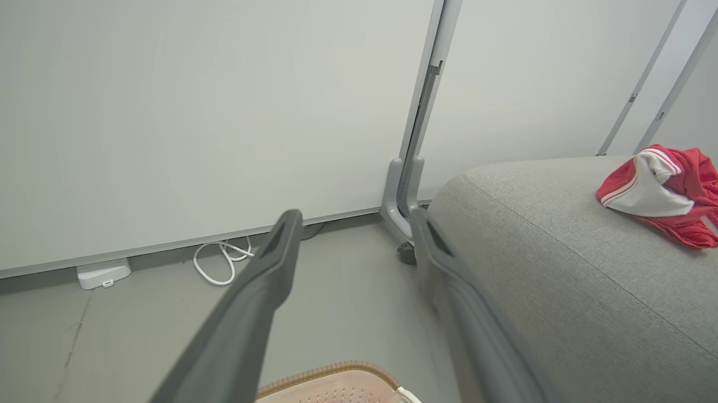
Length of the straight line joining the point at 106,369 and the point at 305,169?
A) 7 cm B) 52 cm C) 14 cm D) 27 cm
B) 52 cm
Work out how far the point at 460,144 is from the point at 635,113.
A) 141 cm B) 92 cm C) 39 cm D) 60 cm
B) 92 cm
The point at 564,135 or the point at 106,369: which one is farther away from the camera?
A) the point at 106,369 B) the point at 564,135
B) the point at 564,135
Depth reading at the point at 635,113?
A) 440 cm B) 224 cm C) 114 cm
C) 114 cm
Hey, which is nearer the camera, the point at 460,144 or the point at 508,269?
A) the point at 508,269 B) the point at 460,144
A) the point at 508,269
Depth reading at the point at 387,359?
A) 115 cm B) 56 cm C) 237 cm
B) 56 cm
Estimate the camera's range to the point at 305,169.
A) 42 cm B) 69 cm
B) 69 cm
